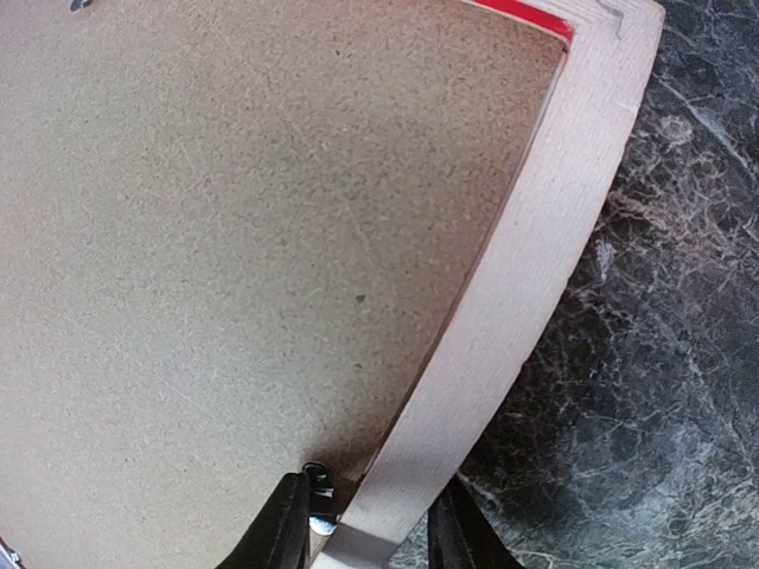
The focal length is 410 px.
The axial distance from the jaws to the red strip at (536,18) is 2.5 centimeters.
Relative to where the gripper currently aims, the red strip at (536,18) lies 3.6 centimeters to the right and 10.9 centimeters up.
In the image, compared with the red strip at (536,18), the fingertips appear lower.
